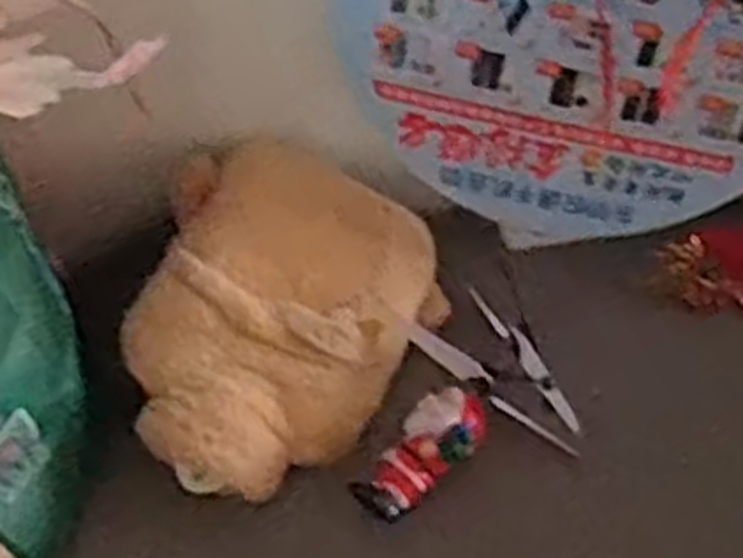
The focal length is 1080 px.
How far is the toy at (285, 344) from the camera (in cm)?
61.7
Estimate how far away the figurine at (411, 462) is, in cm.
57.8
